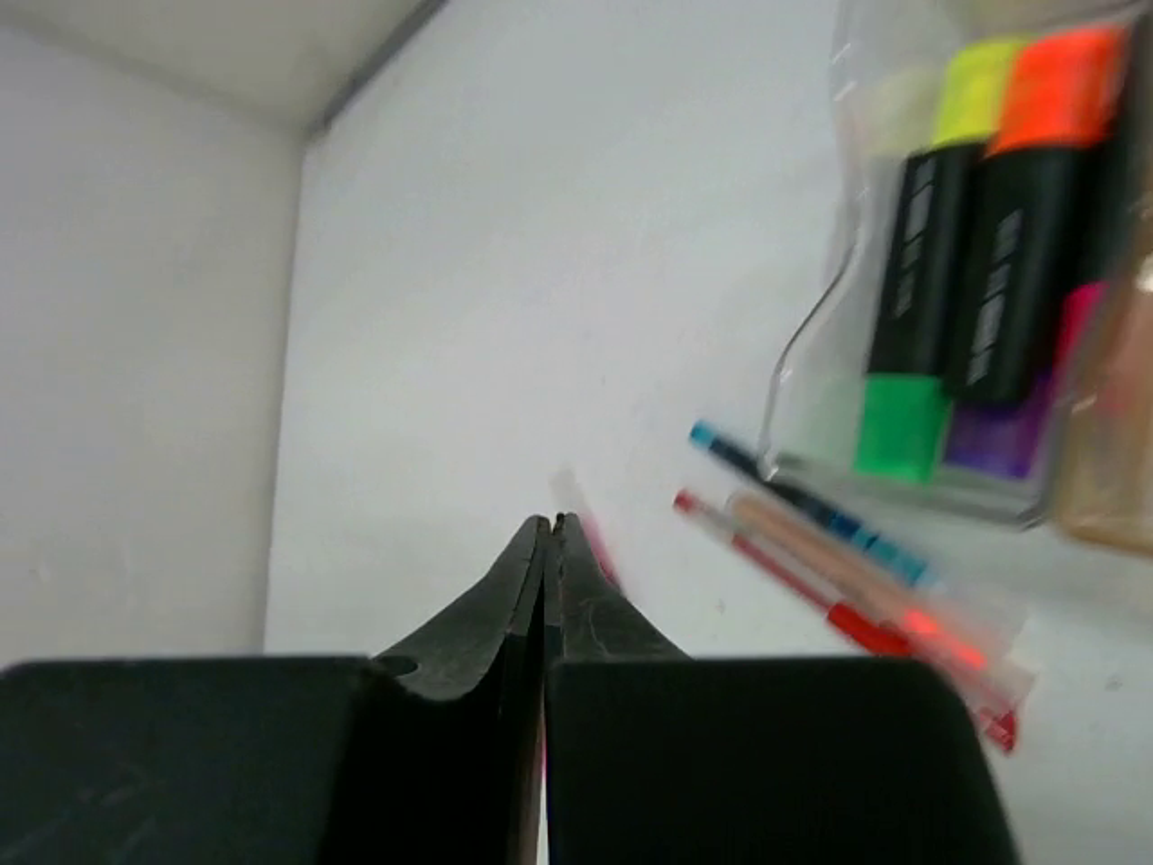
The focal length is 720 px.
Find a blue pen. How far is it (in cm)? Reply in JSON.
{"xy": [910, 568], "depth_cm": 23.6}
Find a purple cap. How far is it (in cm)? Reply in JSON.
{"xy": [991, 440], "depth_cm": 20.5}
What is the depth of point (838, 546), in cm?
25.5
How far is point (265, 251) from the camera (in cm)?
71.9
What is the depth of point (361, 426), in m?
0.568
